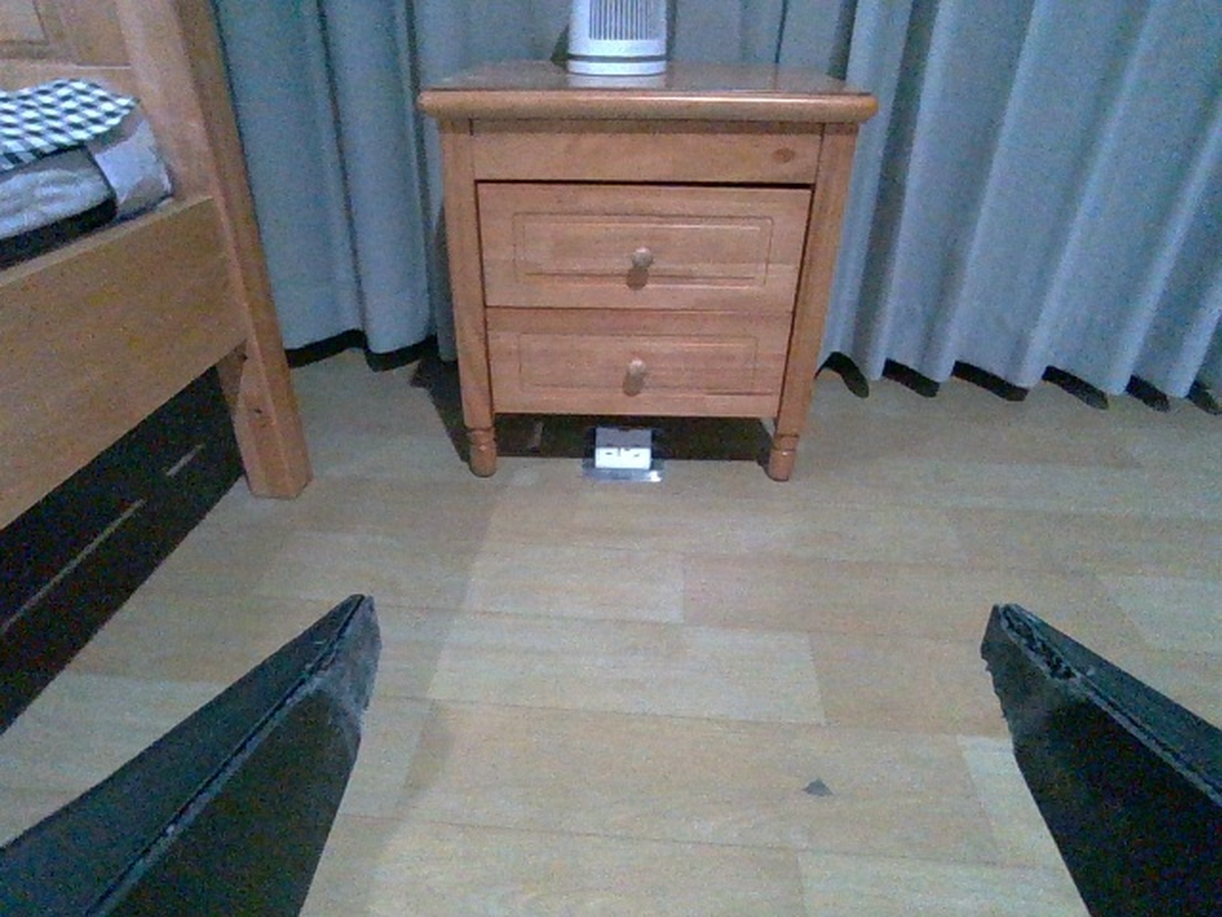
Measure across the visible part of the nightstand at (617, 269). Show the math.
True size ~ 44.9 cm
Edges: (451, 267), (831, 272)
Apparent size = sqrt((831 - 451)**2 + (272 - 267)**2) = 380 px
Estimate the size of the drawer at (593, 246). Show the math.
True size ~ 37.5 cm
Edges: (482, 244), (801, 250)
Apparent size = sqrt((801 - 482)**2 + (250 - 244)**2) = 319 px
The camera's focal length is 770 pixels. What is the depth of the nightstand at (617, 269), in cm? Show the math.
Distance from the camera = focal length * true size / apparent size = 770 * 44.9 / 380 = 91.0 cm
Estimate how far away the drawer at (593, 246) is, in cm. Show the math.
Distance from the camera = focal length * true size / apparent size = 770 * 37.5 / 319 = 90.5 cm
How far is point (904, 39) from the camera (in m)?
1.022
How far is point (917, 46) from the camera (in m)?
1.017
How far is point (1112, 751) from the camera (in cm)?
7.9
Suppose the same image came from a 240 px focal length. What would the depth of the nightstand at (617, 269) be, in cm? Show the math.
Distance from the camera = focal length * true size / apparent size = 240 * 44.9 / 380 = 28.4 cm
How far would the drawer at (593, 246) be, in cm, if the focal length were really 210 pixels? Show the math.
Distance from the camera = focal length * true size / apparent size = 210 * 37.5 / 319 = 24.7 cm
